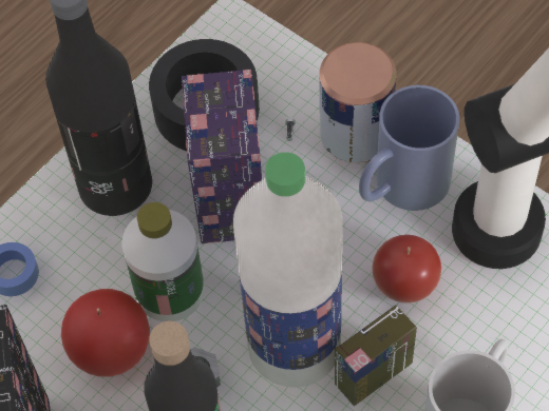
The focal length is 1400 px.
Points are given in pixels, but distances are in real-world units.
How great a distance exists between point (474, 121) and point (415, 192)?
0.167 meters

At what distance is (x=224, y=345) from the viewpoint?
132.2cm

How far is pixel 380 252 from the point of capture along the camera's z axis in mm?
1311

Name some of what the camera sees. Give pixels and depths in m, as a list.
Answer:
- bottle [96,109]: 1.241 m
- mug [469,400]: 1.280 m

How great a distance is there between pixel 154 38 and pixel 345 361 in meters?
1.159

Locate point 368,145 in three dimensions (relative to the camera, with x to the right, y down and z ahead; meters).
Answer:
(0.094, -0.059, 1.394)

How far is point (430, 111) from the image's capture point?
1.362 metres

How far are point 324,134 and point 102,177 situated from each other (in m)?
0.230

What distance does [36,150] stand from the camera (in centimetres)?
217.4

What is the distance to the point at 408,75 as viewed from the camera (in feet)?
7.291

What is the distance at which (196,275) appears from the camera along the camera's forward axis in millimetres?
1299

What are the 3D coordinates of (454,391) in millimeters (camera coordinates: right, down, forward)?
(163, 169, 1266)

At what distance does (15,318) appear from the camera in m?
1.344

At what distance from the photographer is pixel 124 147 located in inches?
51.50
